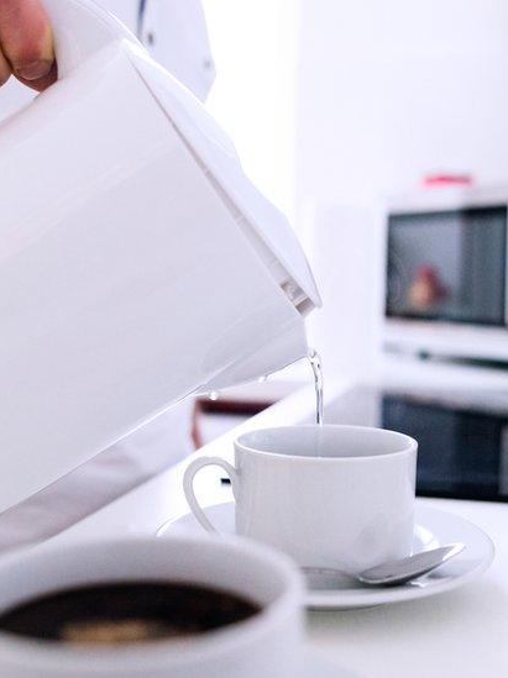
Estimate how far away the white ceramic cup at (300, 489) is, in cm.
42.0
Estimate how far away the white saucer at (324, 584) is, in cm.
45.0
